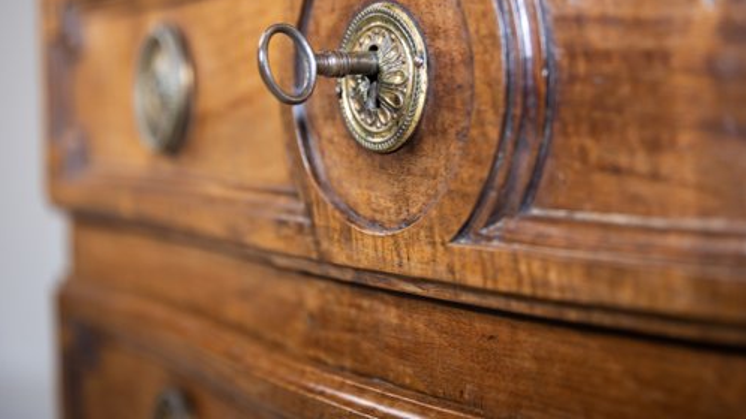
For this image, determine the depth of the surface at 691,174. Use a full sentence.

The photo places the surface at 691,174 at a depth of 15.5 in.

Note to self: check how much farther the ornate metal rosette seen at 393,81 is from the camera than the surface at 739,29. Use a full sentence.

From the camera, the ornate metal rosette seen at 393,81 is more distant than the surface at 739,29 by 2.9 in.

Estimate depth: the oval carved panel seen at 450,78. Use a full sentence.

The distance between the lens and the oval carved panel seen at 450,78 is 17.6 in.

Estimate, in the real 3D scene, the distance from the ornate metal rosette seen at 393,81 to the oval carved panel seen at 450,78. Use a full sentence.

distance from the ornate metal rosette seen at 393,81 to the oval carved panel seen at 450,78 is roughly 0.9 in

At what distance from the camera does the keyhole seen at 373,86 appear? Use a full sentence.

The depth of the keyhole seen at 373,86 is 18.3 in.

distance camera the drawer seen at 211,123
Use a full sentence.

The camera sees the drawer seen at 211,123 at a depth of 22.7 in.

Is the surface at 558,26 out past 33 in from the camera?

No

